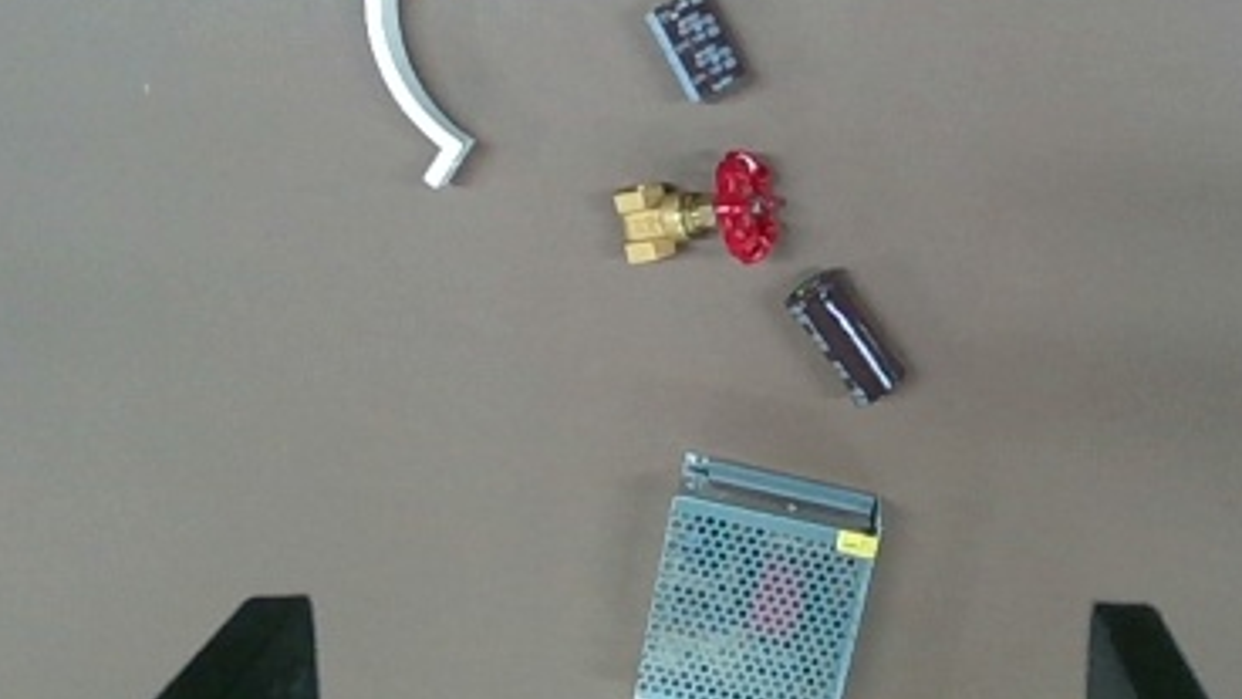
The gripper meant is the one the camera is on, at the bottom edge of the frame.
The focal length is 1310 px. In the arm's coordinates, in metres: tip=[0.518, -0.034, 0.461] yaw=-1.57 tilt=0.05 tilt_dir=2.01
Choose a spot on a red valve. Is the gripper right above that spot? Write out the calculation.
Red valve: pixel (747, 200)
Spot straight below the gripper: (809, 201)
Gap right in the image ~ -0.026 m
Gap up in the image ~ 0.007 m
Image right, in the arm's axes = (cos(yaw), sin(yaw)) = (cos(-1.57), sin(-1.57)) = (0.001, -1.000)
Image up, in the arm's axes = (-sin(yaw), cos(yaw)) = (1.000, 0.001)
Move = gap right * image right + gap up * image up = -0.026 * (0.001, -1.000) + 0.007 * (1.000, 0.001) = (0.007, 0.026) m
New position = tip + move = (0.518, -0.034) + (0.007, 0.026) = (0.525, -0.008) m
Length of the move = sqrt(0.007**2 + 0.026**2) = 0.027 m
Lined up (within 0.02 m)? 0.027 >= 0.02, so no
